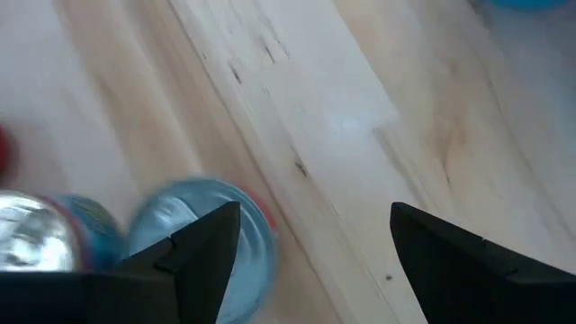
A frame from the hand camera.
From where the picture was taken, the can located at <60, 237> is about 155 mm away.
From the hand's current position, the can located at <60, 237> is to the left.
According to the wrist camera, the can located at <60, 237> sits relative to the claw's center line at 35 mm down.
